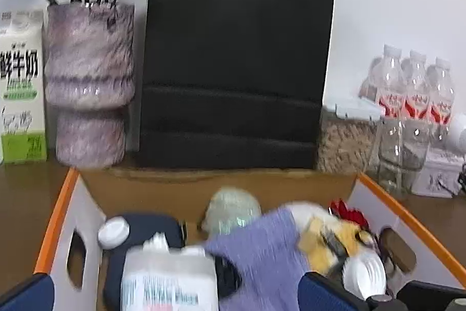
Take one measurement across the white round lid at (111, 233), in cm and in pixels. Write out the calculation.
Physical size ≈ 3.2 cm
Edges: (98, 241), (128, 224)
Apparent size = sqrt((128 - 98)^2 + (241 - 224)^2) = 34 px
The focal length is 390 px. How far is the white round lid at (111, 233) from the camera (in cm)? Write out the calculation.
Depth = focal length * physical size / apparent size = 390 * 3.2 / 34 = 36.7 cm
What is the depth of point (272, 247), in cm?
32.7
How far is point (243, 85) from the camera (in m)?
0.51
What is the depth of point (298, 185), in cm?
41.9
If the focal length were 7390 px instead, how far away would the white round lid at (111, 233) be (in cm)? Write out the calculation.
Depth = focal length * physical size / apparent size = 7390 * 3.2 / 34 = 695.5 cm
